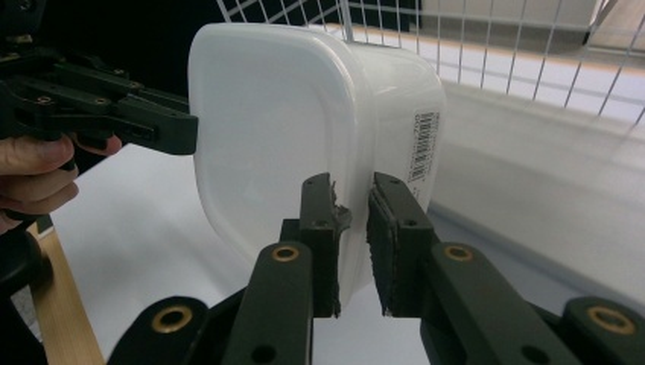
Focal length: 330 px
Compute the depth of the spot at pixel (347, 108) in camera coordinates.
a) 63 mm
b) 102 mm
b) 102 mm
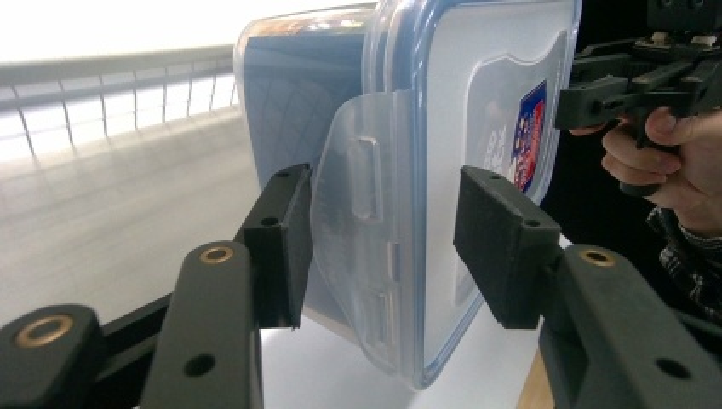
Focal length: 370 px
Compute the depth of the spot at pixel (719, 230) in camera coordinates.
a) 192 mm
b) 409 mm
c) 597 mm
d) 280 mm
d) 280 mm
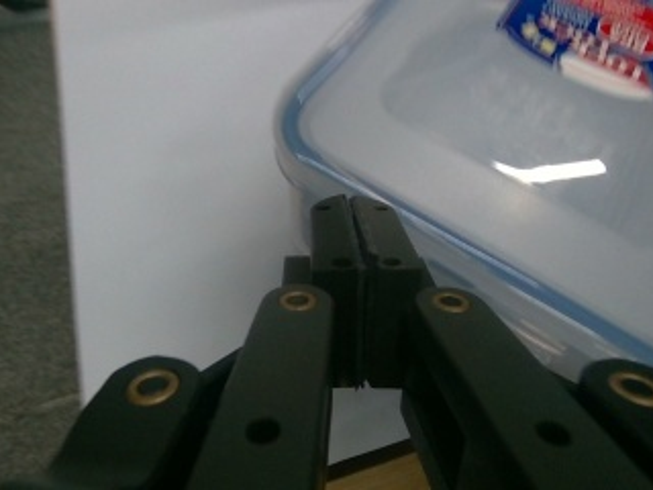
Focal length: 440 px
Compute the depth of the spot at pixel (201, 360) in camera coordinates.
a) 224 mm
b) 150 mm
b) 150 mm
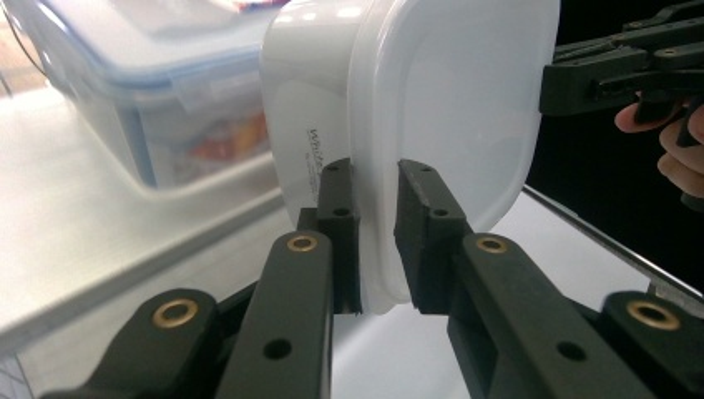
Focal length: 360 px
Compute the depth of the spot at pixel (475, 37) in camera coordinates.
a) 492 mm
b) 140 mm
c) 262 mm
b) 140 mm
